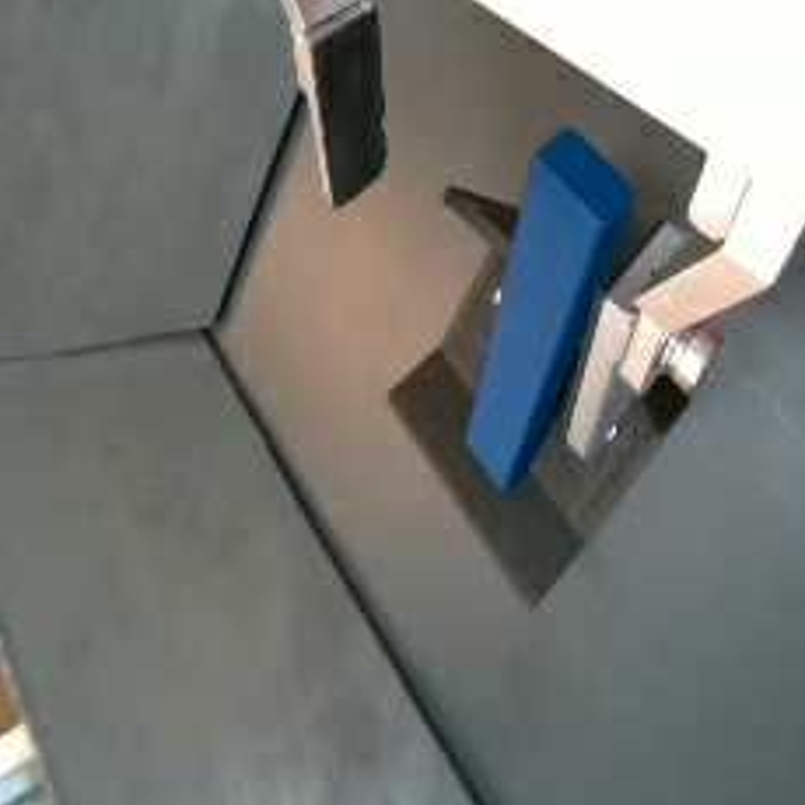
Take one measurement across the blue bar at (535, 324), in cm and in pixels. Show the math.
Physical size: about 14.6 cm
Endpoints: (486, 471), (594, 149)
Apparent size = sqrt((594 - 486)^2 + (471 - 149)^2) = 340 px
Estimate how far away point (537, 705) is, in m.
0.321
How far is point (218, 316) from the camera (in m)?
0.454
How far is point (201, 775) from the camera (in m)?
0.346
